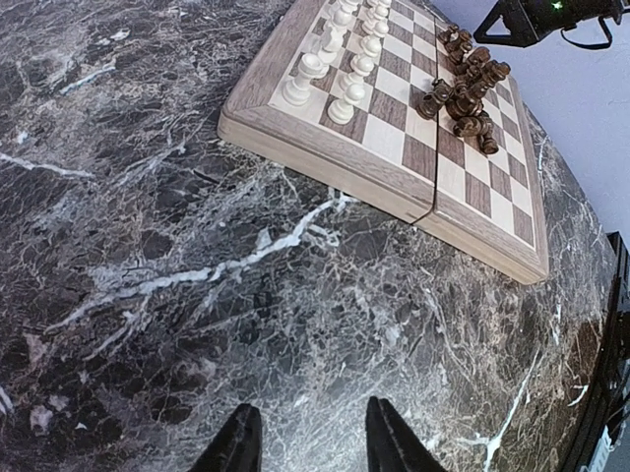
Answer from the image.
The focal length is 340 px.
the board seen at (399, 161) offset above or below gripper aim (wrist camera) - up 4.6 cm
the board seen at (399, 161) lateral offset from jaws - right 5.7 cm
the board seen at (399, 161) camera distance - 21.0 cm
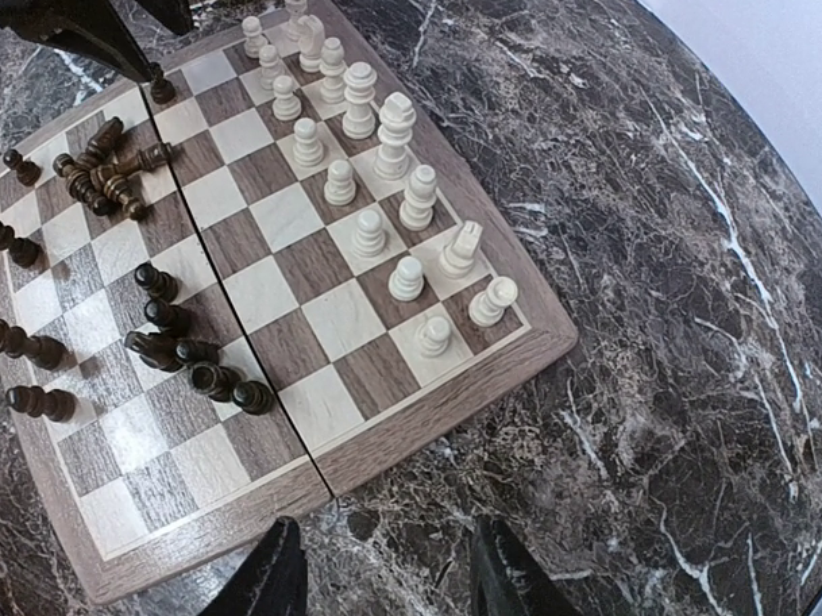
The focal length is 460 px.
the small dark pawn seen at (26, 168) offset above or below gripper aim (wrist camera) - up 6.9 cm
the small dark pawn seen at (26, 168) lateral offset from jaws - left 22.3 cm
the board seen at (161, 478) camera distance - 18.8 cm
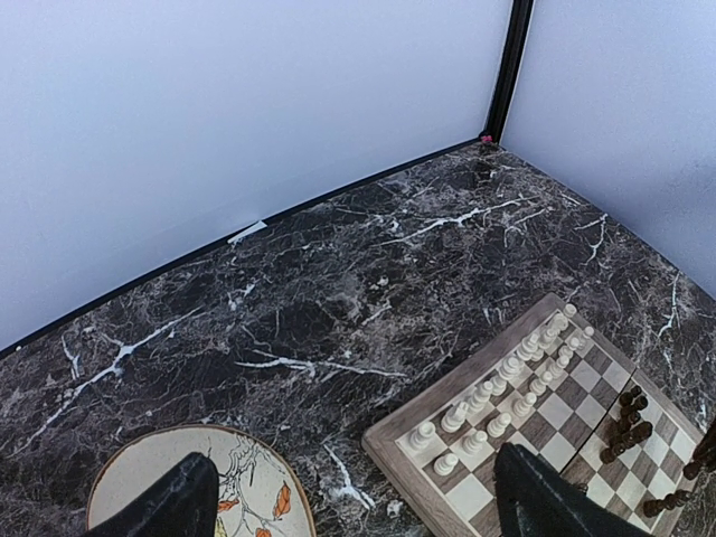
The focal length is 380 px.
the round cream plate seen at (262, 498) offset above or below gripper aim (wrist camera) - down 19.3 cm
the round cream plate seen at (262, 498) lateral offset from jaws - left 7.3 cm
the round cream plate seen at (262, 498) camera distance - 27.1 cm
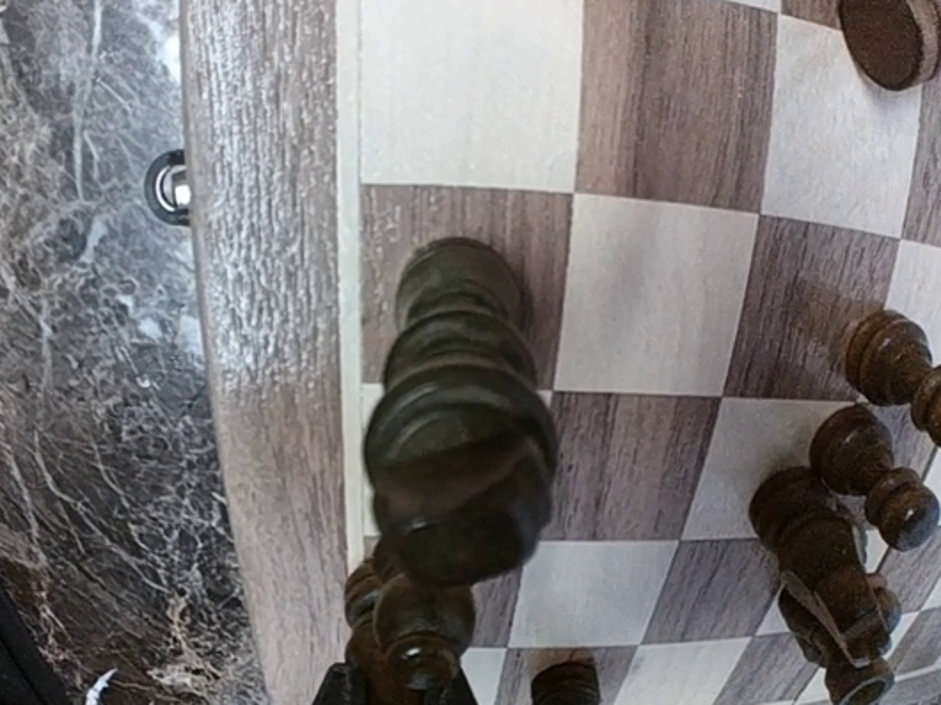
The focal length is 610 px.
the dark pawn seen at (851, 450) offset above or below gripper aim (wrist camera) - up 4.0 cm
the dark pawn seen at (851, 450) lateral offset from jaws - right 7.9 cm
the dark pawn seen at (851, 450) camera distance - 8.3 cm
